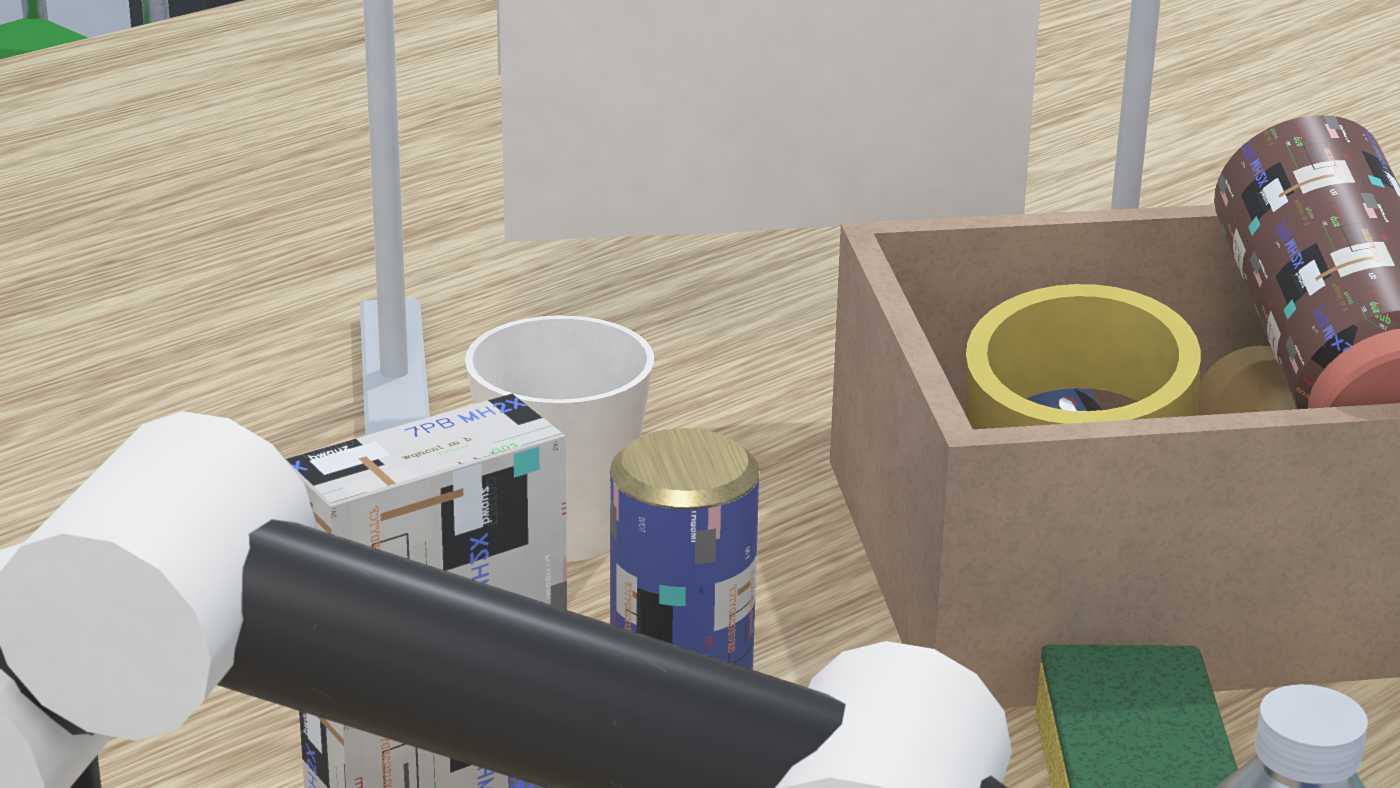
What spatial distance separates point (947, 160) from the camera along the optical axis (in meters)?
1.214

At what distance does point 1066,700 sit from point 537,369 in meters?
0.293

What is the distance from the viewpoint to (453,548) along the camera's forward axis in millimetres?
888

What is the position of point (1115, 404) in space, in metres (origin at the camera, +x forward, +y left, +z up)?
(1.194, -0.190, -0.005)

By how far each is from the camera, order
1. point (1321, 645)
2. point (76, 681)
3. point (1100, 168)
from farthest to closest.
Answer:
point (1100, 168)
point (1321, 645)
point (76, 681)

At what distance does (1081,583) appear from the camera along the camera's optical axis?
1007 mm

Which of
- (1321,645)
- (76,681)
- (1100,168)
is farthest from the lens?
(1100,168)

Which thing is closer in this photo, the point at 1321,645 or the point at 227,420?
the point at 227,420

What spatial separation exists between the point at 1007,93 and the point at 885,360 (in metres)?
0.196

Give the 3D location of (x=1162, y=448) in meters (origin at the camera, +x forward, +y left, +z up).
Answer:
(0.983, -0.174, -0.020)

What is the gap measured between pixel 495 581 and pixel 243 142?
675mm

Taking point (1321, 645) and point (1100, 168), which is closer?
point (1321, 645)

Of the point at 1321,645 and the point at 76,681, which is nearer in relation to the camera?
the point at 76,681

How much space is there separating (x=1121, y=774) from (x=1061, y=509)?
107 millimetres

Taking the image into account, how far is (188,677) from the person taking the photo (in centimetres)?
64.5

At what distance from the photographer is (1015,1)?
118.5 centimetres

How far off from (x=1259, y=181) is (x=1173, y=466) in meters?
0.155

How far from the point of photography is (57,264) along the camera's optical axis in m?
1.369

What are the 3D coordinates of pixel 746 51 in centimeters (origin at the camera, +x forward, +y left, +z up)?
(117.8, -2.1, 15.4)

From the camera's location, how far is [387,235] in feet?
3.947

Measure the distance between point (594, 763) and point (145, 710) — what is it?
114mm

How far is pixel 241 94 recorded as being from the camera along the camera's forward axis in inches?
62.25

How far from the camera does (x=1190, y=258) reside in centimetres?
116.4
